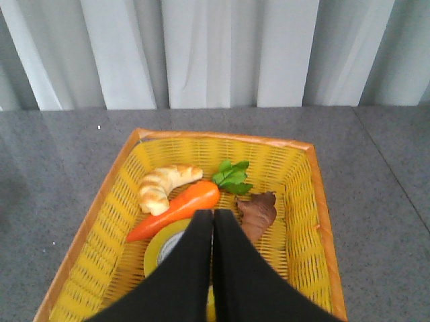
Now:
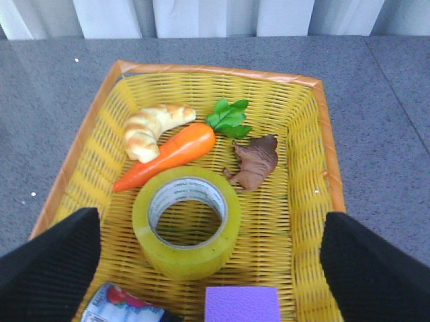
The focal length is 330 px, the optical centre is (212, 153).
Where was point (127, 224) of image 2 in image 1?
[138, 272]
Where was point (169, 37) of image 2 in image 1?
[180, 108]
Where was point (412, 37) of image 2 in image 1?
[396, 107]
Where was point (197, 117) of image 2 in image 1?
[203, 176]
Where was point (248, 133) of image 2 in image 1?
[250, 190]
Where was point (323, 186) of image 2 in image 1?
[317, 238]
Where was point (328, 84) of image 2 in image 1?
[321, 147]
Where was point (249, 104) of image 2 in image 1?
[250, 164]
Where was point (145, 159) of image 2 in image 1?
[157, 212]
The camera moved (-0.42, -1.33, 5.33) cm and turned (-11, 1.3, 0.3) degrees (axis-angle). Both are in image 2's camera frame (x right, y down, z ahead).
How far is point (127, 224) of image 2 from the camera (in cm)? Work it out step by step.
Match in image 1: (138, 272)
Lens distortion: small
Without the rotation = (138, 272) rotated by (11, -1.3, -0.3) degrees = (134, 205)
Shift in y = 205 - 224 = -19 px
Pixels from centre = 205 - 153 = 52 px
Depth = (focal length * move down - pixels from centre * move ahead) / shift = (330 * (-1.33) - 52 * 5.33) / (-19) = (-438.9 - 277.16) / (-19) = -716.06 / (-19) = 37.7 cm
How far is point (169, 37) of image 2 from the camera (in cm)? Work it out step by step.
Match in image 1: (180, 108)
Lens distortion: small
Without the rotation = (180, 108) rotated by (11, -1.3, -0.3) degrees = (170, 41)
Shift in y = 41 - 37 = 4 px, too small to triangulate
Estimated depth ~ 60.5 cm
